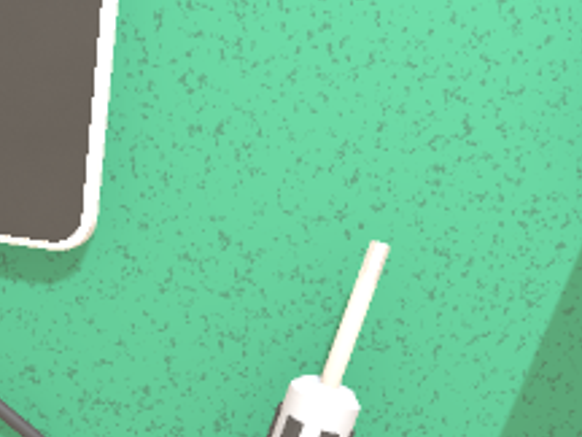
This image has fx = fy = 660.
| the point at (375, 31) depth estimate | 7.5 inches |
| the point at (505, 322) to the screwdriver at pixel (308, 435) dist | 2.6 inches |
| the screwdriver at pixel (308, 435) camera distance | 6.6 inches |
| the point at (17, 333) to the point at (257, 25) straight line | 4.3 inches |
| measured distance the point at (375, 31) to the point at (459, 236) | 2.4 inches |
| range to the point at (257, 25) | 7.5 inches |
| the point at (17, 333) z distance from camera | 7.5 inches |
